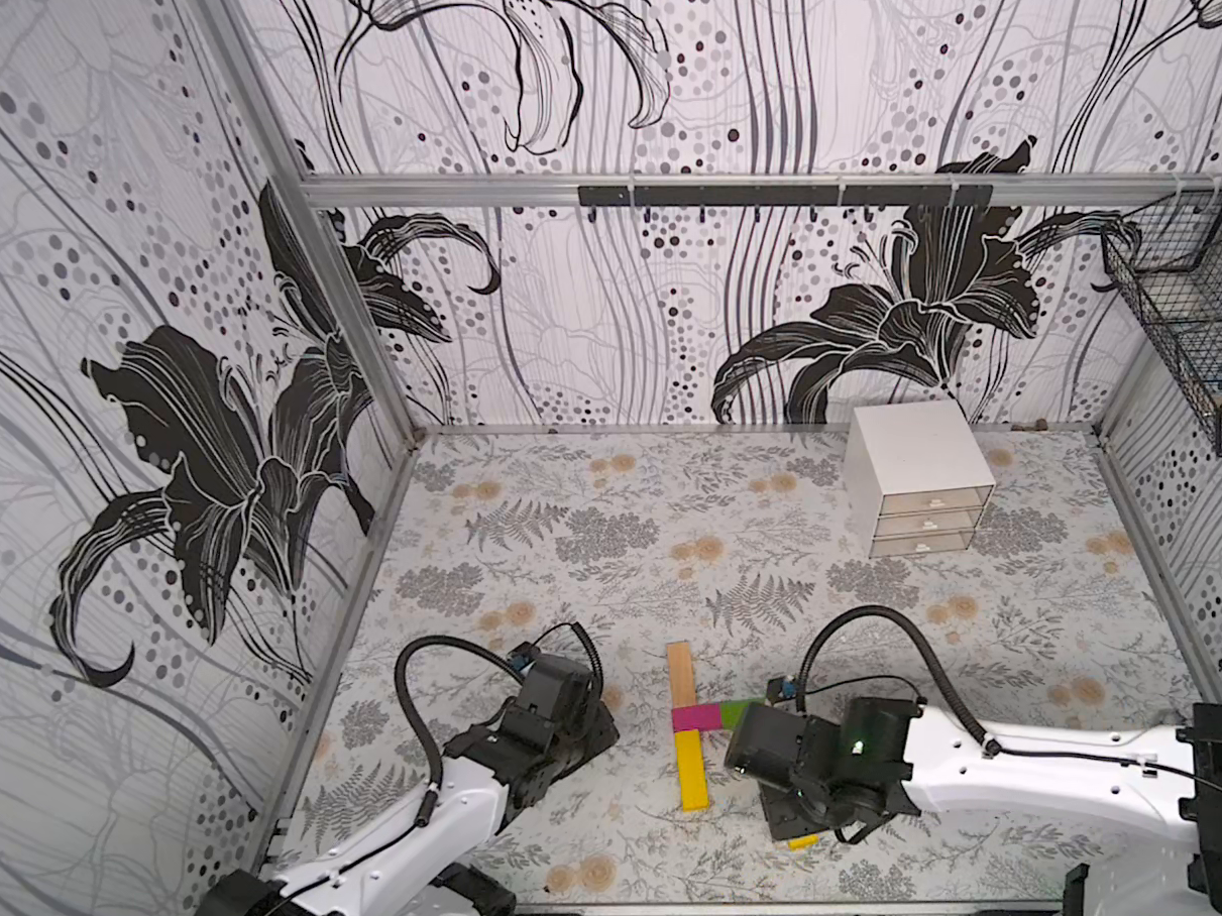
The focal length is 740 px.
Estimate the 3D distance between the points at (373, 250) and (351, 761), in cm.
67.2
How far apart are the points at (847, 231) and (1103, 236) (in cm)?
33.5
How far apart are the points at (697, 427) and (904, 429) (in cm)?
38.2
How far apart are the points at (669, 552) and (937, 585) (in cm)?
38.8
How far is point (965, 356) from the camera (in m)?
1.18
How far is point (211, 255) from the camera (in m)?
0.80
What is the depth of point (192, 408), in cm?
76.9
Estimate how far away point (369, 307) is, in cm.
108.2
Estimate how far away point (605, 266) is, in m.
1.05
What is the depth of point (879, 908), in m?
0.78
